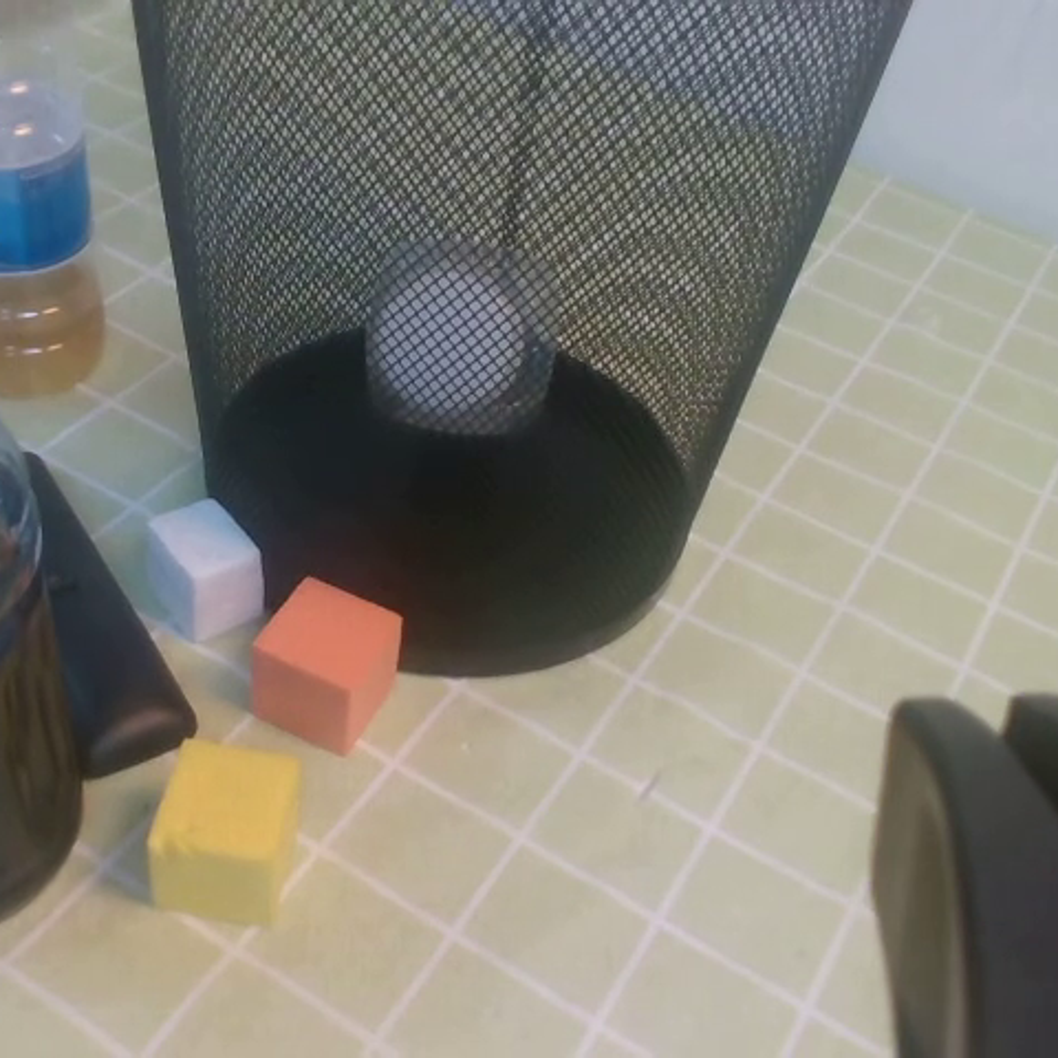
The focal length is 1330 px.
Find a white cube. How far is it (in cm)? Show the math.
Location: (206, 567)
Opposite edges: (183, 508), (228, 630)
Span in pixels = sqrt((228 - 183)^2 + (630 - 508)^2) = 130 px
True span: about 4.5 cm
Distance from the camera = focal length * true span / span in pixels = 1330 * 4.5 / 130 = 46.0 cm
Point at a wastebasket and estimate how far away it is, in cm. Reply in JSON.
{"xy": [450, 175], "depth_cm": 34.6}
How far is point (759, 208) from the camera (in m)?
0.371
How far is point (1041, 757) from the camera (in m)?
0.103
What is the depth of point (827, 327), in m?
0.655
